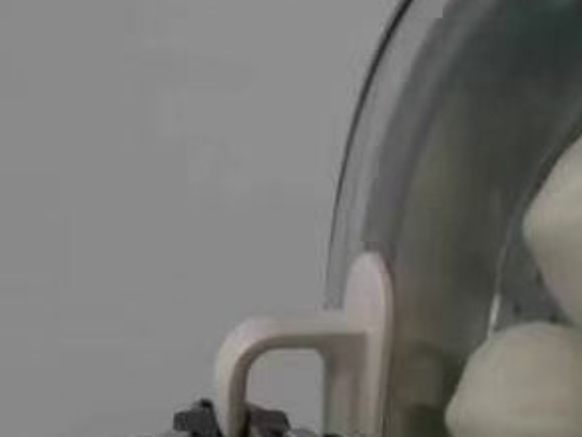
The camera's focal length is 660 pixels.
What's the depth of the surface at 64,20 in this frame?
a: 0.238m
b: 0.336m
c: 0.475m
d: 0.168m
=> c
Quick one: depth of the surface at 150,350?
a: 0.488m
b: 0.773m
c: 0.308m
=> a
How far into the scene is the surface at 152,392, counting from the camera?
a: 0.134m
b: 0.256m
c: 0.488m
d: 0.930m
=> c
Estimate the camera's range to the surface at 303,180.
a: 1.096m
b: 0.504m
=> b
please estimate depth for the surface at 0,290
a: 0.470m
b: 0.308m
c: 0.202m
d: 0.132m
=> a
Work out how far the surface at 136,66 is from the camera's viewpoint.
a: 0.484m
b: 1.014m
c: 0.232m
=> a
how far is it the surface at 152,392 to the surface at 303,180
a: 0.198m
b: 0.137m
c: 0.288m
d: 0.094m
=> a
